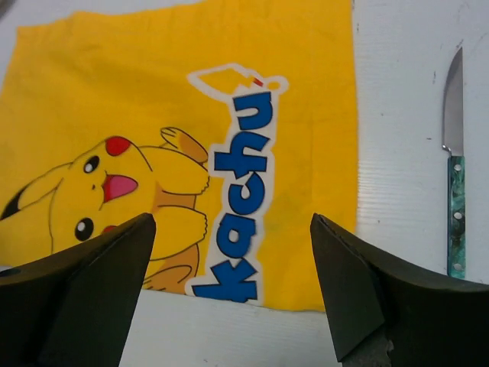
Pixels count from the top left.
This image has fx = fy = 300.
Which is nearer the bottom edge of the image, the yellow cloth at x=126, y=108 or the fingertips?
The fingertips
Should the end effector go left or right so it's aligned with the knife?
Right
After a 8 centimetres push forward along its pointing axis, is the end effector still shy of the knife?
Yes
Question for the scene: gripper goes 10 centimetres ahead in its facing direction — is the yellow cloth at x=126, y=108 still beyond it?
Yes
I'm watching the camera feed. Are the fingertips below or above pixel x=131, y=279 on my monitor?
Above
